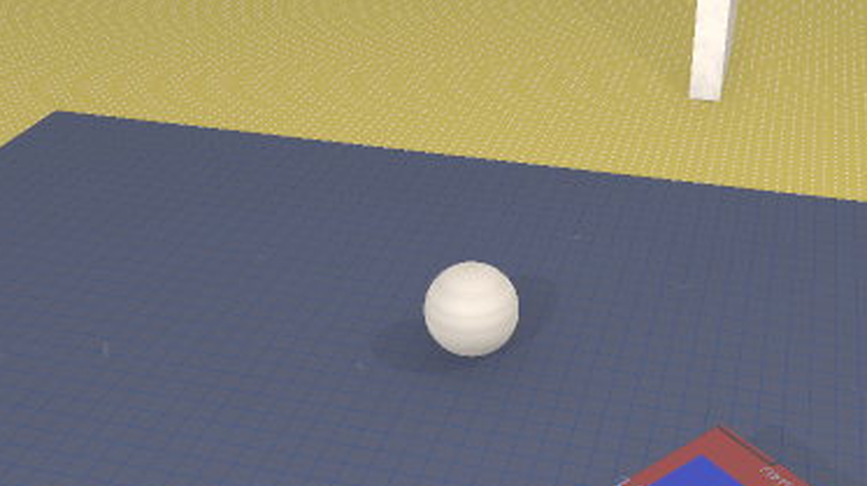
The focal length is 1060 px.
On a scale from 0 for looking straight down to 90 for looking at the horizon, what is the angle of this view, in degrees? 59°.
